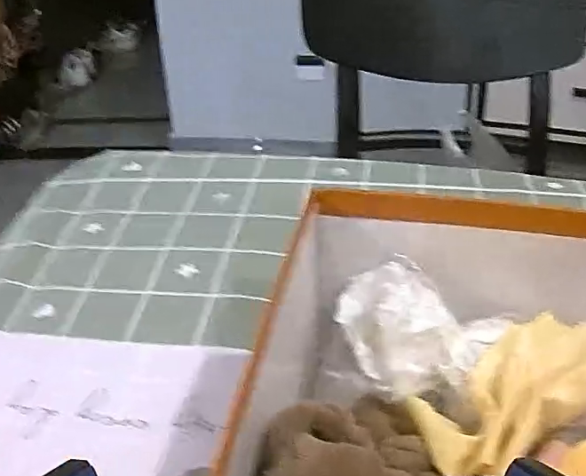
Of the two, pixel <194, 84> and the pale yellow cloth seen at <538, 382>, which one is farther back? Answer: pixel <194, 84>
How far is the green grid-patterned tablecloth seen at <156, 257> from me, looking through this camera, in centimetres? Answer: 48.7
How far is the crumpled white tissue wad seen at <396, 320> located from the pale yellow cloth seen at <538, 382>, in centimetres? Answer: 7.1
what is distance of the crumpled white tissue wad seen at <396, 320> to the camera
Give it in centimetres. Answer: 30.0
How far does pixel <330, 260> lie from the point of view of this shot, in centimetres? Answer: 35.1
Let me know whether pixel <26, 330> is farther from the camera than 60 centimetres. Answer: no
